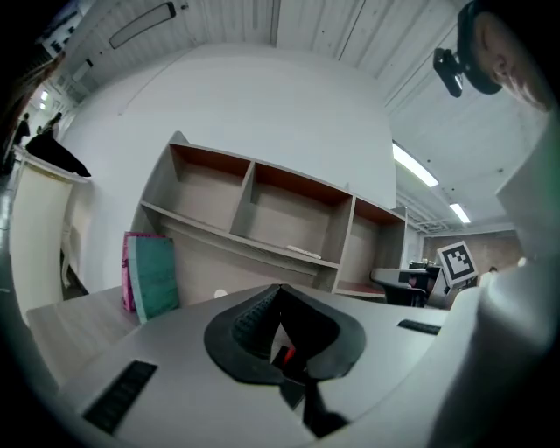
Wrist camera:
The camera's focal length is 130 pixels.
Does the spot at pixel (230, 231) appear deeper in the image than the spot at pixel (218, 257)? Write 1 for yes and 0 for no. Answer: 0
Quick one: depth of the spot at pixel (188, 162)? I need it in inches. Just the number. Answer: 17.2
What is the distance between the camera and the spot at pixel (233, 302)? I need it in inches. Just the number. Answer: 3.0
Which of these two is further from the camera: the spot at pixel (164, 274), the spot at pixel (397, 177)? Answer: spot at pixel (397, 177)
